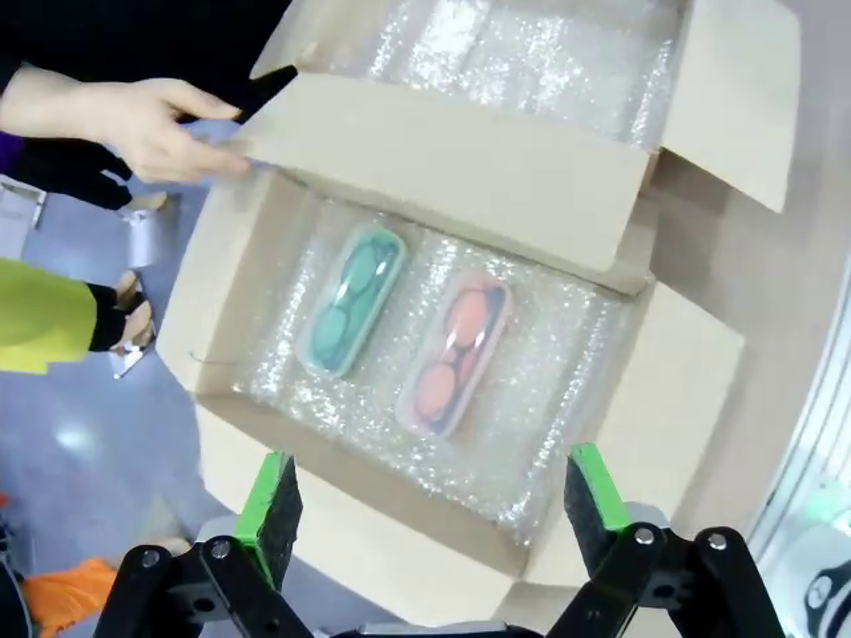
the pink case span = 6.6 inches
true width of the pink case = 2.5 inches
